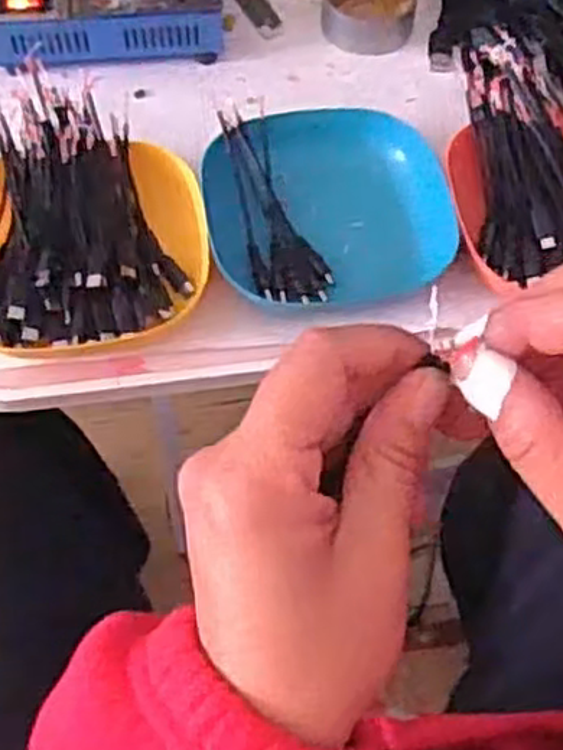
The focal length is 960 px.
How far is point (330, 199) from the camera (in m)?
0.54
